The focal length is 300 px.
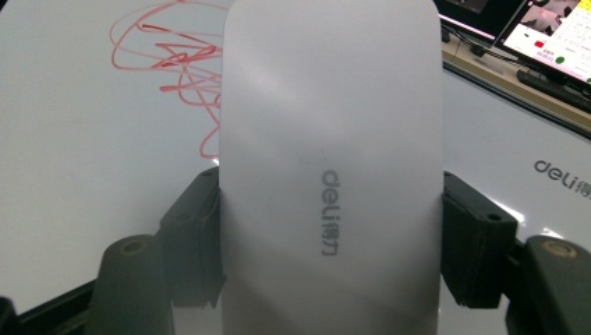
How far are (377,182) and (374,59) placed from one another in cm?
3.3

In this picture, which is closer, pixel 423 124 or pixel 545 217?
pixel 423 124

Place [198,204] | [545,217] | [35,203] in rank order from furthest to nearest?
1. [35,203]
2. [545,217]
3. [198,204]

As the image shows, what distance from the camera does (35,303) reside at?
17.8 centimetres

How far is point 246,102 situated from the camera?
0.272 ft

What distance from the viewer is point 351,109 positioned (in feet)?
0.266

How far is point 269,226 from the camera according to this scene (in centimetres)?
8.2

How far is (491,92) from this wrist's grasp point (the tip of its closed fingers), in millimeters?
103

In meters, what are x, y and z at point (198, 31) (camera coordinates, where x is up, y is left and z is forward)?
(0.085, 0.060, 0.189)

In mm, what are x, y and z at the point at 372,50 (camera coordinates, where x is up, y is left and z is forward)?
(32, -21, 82)

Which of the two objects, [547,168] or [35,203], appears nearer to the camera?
[547,168]

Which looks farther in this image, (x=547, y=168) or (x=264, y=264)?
(x=547, y=168)

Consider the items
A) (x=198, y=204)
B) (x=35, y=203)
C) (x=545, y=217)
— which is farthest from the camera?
(x=35, y=203)

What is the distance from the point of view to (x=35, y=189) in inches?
7.63

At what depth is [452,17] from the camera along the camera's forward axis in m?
1.453

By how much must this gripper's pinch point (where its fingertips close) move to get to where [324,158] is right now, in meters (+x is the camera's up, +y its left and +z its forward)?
(0.009, 0.001, -0.032)

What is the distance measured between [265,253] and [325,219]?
0.062 ft

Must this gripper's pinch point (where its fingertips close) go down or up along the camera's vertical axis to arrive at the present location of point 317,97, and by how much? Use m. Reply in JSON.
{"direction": "up", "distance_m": 0.025}

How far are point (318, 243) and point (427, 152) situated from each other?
0.125 ft

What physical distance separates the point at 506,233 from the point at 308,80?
60 millimetres

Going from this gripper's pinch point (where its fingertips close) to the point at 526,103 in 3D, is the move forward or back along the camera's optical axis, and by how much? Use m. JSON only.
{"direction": "forward", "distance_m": 0.030}

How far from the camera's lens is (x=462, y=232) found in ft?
0.244

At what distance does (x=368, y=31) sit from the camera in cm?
8.3

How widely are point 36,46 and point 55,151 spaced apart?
83 mm

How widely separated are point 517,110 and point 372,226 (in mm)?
114

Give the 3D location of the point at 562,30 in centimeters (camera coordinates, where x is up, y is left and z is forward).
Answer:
(57.2, -111.6, 125.9)

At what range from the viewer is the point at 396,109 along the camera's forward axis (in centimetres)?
8.1
